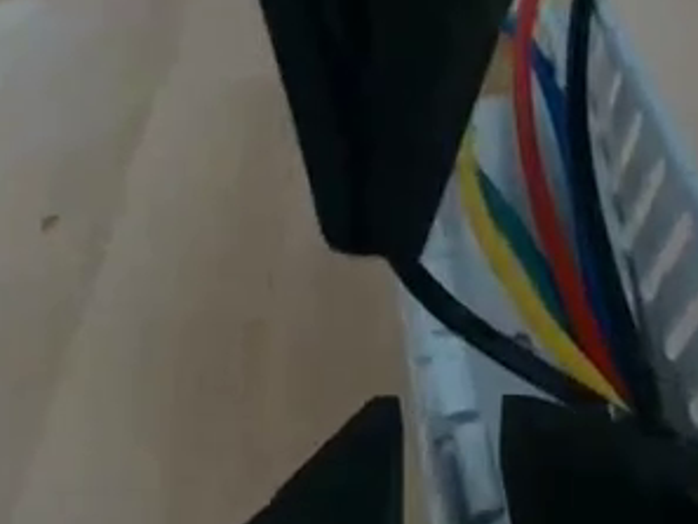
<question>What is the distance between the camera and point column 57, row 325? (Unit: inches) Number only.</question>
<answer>6.7</answer>
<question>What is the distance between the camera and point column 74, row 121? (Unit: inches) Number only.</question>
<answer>8.6</answer>
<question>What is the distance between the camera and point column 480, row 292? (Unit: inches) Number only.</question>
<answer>6.6</answer>
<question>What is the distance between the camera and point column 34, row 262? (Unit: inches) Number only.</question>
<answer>7.2</answer>
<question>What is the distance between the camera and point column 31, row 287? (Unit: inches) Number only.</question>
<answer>7.0</answer>
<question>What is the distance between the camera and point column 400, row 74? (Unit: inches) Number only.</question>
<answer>3.3</answer>
